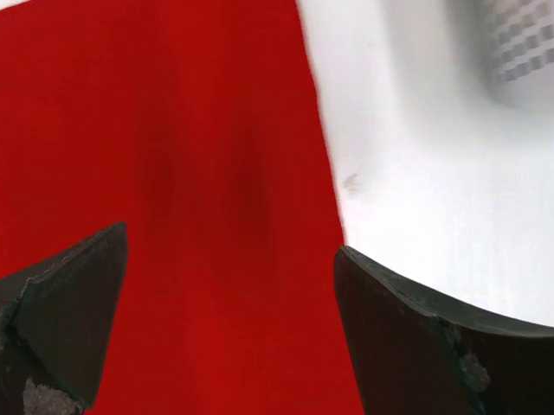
fingertips—the red cloth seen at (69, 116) distance? I need it in centimeters. Number only.
Answer:
17.0
